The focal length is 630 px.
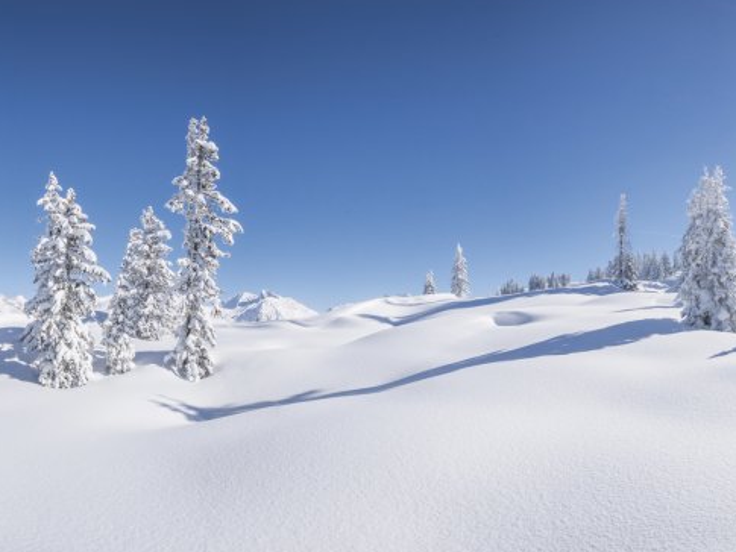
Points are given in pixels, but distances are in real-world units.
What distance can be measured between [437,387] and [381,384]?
23.1 feet

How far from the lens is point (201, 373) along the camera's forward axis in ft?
87.0

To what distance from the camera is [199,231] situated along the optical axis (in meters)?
26.3

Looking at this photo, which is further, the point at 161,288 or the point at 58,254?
the point at 161,288

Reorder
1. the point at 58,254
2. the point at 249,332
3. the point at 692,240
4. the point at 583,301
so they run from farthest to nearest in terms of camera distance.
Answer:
the point at 583,301, the point at 249,332, the point at 692,240, the point at 58,254

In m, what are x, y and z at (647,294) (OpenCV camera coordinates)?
(30.39, 2.03, 70.09)

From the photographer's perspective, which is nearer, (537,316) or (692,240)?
(692,240)

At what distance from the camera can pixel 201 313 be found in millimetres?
26040

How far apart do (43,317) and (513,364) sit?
19.1 m

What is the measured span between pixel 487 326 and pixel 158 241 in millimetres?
21347

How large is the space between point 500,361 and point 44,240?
19652mm

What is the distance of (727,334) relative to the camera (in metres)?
22.4

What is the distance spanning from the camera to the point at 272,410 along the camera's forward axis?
1725 centimetres

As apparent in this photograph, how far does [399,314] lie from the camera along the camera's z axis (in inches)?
2770

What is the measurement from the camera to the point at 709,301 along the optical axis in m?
32.5

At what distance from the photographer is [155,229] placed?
3748 centimetres

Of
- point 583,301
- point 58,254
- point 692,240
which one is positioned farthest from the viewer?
point 583,301

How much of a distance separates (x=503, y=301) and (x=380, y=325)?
2005 centimetres

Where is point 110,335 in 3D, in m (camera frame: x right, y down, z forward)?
(-11.27, 2.60, 26.84)

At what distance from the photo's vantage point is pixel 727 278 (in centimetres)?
3222

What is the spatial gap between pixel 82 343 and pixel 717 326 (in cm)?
2999

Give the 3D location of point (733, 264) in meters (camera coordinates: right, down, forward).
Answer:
(18.26, -0.59, 32.27)
